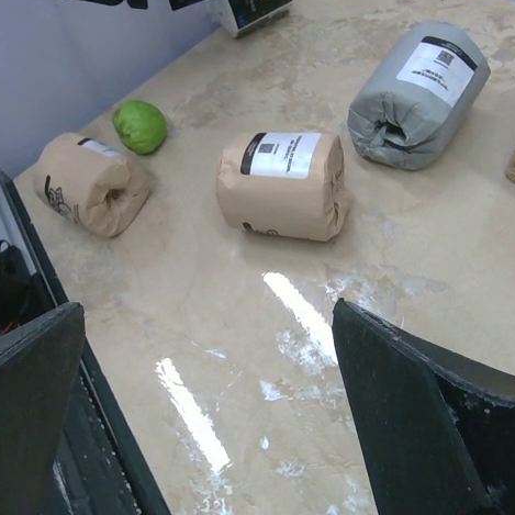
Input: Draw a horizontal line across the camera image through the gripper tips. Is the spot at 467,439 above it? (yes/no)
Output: No.
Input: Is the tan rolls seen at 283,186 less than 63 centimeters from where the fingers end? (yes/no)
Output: Yes.
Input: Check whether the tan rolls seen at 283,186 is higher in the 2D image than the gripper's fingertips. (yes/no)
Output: Yes.
